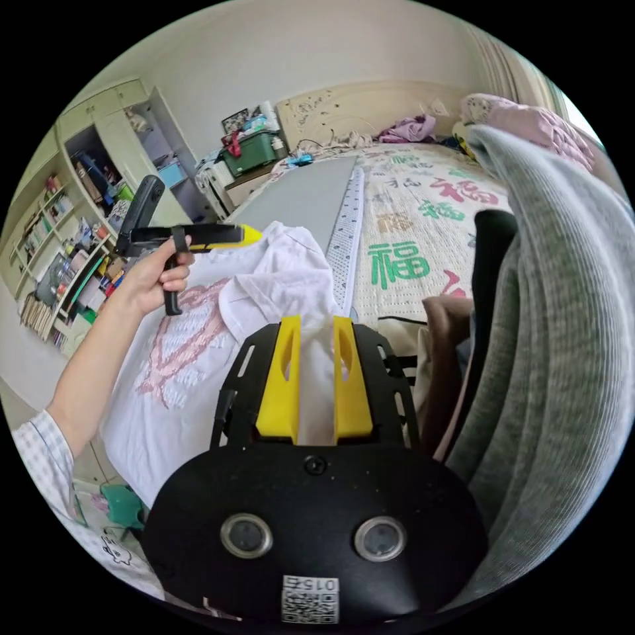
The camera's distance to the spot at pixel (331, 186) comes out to 0.580 m.
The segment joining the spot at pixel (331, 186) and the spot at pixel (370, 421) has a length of 0.750 m.
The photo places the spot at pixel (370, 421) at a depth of 0.061 m.
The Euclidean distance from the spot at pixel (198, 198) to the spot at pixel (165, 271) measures 3.062 m.
